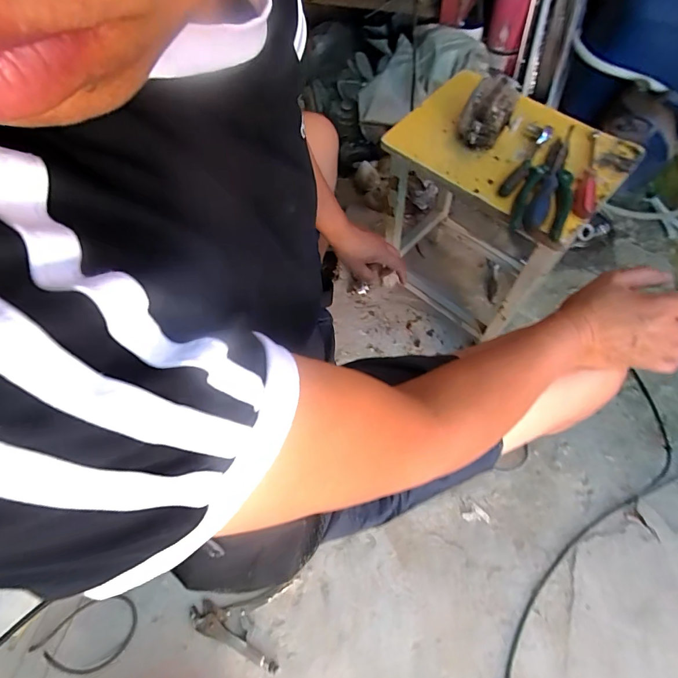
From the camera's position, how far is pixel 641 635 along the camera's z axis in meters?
0.679

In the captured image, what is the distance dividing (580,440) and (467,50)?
93.1cm

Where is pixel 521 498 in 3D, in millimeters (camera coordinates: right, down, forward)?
(355, 310, 788)

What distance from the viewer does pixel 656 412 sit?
2.810ft

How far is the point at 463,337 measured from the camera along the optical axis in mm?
947

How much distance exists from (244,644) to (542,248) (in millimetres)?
802

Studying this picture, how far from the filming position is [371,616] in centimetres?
69.8

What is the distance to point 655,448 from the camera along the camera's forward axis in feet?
2.654

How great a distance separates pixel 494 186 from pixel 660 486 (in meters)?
0.665

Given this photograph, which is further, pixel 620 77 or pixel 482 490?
pixel 620 77

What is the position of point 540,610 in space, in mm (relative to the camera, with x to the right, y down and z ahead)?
(346, 466, 696)

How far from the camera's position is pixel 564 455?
83.3 cm

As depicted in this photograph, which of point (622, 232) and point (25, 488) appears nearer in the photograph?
point (25, 488)

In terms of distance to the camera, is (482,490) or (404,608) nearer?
(404,608)

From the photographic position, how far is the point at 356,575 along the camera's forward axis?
0.734 meters

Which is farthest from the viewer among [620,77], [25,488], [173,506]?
[620,77]

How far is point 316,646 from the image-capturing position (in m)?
0.682

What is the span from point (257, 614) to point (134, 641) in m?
0.210

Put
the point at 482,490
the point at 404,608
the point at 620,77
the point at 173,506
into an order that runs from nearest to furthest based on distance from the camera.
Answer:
the point at 173,506 < the point at 404,608 < the point at 482,490 < the point at 620,77

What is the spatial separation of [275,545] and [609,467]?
767mm

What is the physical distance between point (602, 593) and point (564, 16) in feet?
4.541

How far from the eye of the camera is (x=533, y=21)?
108.2 cm

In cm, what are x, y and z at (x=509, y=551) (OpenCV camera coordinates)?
(31.2, 39.0, 74.4)
